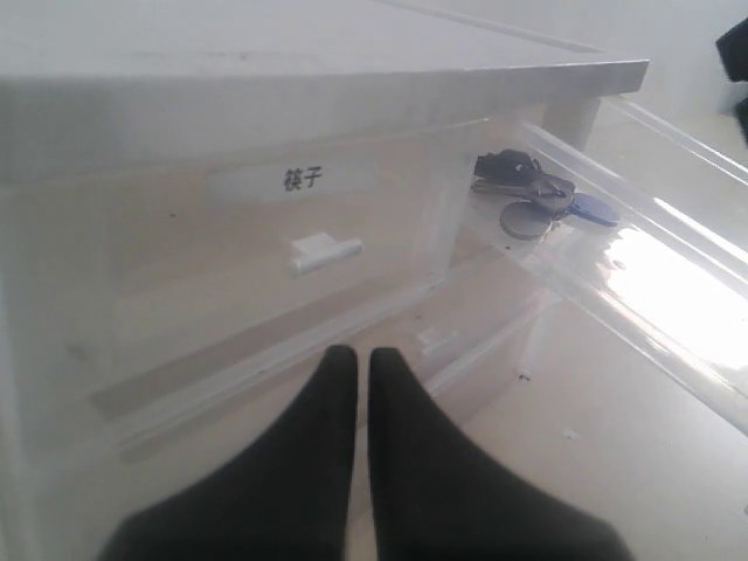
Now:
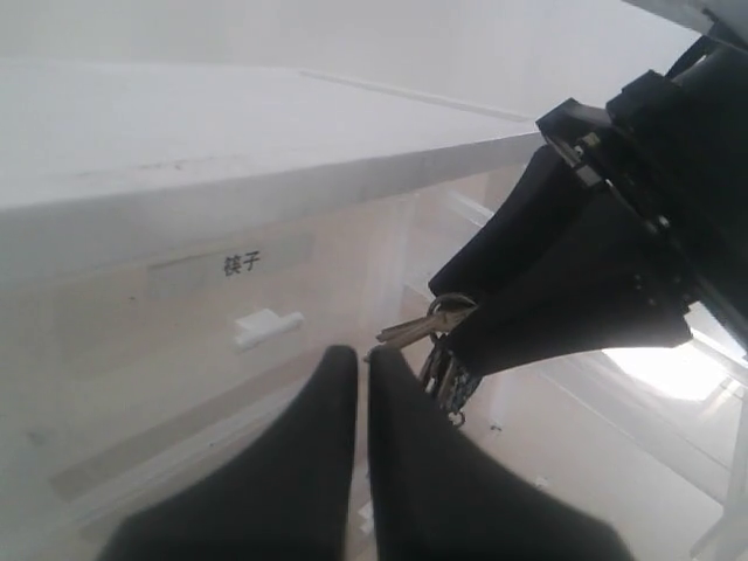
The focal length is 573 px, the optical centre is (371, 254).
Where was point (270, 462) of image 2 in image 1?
on the gripper
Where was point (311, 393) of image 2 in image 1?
on the gripper
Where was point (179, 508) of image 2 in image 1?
on the gripper
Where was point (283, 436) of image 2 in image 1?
on the gripper
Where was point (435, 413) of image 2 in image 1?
on the gripper
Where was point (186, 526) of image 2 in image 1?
on the gripper
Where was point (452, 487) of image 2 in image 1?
on the gripper
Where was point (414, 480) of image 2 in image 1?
on the gripper
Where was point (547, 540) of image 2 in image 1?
on the gripper
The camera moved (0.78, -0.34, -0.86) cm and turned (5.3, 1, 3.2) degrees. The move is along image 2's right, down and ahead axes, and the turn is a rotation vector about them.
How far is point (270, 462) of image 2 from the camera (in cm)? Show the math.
Match in image 1: it moves with the camera, so can't triangulate
Depth by eye ≈ 7.2 cm
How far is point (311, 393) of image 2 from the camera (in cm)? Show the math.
Match in image 1: it moves with the camera, so can't triangulate
Depth by eye ≈ 9.2 cm
